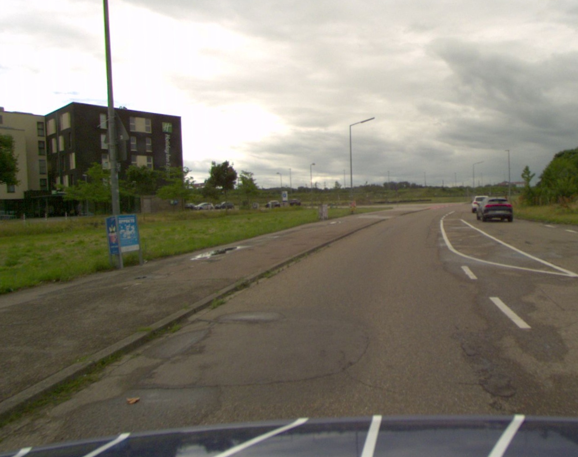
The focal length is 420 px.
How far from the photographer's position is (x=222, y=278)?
9566mm

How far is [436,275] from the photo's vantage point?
29.1ft

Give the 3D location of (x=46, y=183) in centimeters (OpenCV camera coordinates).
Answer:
(-3701, -750, 7682)

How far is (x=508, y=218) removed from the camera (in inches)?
861

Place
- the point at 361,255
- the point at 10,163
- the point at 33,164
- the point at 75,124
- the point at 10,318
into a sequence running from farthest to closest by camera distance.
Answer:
the point at 33,164 → the point at 75,124 → the point at 10,163 → the point at 361,255 → the point at 10,318

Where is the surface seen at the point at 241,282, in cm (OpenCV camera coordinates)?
(-82, 108, 898)

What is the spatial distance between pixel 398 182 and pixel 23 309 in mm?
59470

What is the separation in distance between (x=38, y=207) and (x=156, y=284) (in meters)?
69.3

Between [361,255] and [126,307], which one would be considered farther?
[361,255]

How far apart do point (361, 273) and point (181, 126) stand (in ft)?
235

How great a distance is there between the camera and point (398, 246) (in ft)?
45.7

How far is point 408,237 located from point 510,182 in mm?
49505

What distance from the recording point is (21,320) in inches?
285

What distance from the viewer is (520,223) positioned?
72.6 ft

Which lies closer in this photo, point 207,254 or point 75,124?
point 207,254

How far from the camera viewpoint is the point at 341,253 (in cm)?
1306

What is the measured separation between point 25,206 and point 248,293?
7539 cm

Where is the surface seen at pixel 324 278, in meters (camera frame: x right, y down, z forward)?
(0.86, 1.07, 9.17)

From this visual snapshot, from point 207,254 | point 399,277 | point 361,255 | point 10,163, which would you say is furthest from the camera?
point 10,163

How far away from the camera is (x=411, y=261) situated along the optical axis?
10755 millimetres

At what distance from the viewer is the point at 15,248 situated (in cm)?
1930

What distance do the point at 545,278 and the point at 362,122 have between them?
3224 centimetres

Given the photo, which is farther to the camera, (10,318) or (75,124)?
(75,124)
